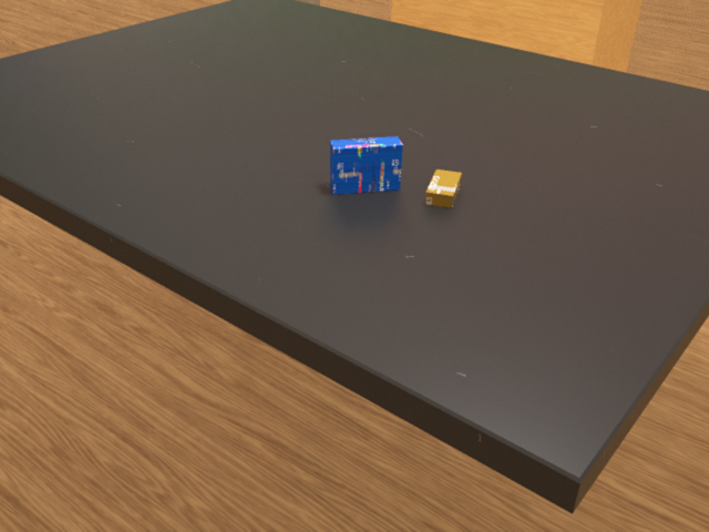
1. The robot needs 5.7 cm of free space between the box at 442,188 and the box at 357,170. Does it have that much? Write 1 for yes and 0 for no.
0
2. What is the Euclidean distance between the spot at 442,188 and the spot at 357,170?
8.3 cm
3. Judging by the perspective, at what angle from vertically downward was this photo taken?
57 degrees
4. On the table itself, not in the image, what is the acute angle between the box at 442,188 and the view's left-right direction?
74 degrees
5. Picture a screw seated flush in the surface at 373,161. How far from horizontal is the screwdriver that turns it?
0 degrees
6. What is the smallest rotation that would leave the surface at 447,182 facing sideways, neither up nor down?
90 degrees
